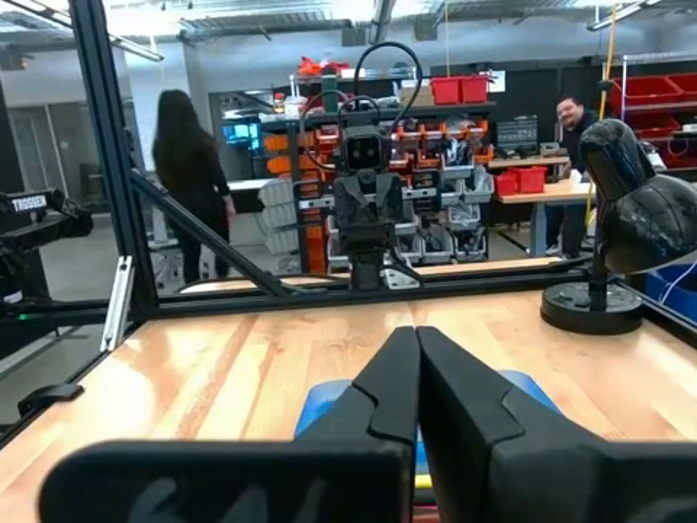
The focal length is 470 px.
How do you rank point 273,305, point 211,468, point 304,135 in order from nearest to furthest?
point 211,468 → point 273,305 → point 304,135

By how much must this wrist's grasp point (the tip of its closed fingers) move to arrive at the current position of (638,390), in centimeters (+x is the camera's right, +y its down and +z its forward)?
(26.1, 10.4, 32.6)

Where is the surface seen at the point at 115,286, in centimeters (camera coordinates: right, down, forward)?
(-33.5, 3.7, 69.2)

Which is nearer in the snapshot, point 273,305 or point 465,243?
point 273,305

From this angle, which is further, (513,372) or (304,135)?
(304,135)

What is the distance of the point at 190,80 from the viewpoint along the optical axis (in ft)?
15.132

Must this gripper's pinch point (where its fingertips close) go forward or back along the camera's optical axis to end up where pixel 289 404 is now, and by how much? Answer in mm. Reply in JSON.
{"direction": "forward", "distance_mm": 363}

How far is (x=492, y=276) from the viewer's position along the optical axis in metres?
0.756

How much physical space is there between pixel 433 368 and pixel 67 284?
368.7cm

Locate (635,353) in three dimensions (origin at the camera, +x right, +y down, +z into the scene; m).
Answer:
(0.313, 0.101, 0.497)

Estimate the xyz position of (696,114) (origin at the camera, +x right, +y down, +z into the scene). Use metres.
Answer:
(2.682, -1.136, 3.492)

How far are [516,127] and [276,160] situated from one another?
191.5 centimetres

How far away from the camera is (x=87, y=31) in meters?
0.642

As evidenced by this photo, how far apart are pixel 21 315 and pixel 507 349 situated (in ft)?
2.399

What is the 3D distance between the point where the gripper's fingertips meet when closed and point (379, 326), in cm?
53.3

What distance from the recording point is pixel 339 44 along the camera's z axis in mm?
4498

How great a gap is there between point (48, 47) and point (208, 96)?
4.506ft

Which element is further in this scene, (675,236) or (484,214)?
(484,214)

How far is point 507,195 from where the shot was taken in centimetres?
215.6

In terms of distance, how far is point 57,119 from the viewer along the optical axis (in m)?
4.383

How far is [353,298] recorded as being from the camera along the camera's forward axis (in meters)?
0.727

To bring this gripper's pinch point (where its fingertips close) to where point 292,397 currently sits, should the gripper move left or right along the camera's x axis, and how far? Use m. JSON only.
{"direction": "left", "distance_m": 0.072}

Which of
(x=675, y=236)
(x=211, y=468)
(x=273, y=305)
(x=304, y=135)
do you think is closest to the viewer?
(x=211, y=468)

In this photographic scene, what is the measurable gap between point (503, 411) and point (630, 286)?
2.216ft

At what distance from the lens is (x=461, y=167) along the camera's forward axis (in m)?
2.155

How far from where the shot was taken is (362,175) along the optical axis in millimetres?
587

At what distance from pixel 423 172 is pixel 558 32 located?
2.989 meters
